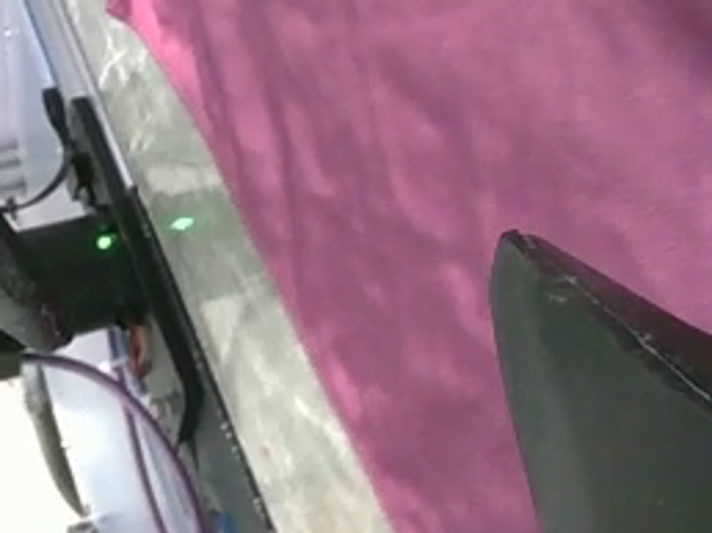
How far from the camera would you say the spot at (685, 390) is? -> 3.8 inches.
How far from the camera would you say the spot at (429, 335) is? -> 11.6 inches.
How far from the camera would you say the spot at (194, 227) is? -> 18.7 inches.
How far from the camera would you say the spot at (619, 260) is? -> 8.4 inches.
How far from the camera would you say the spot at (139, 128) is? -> 20.6 inches.
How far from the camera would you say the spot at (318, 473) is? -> 15.9 inches.
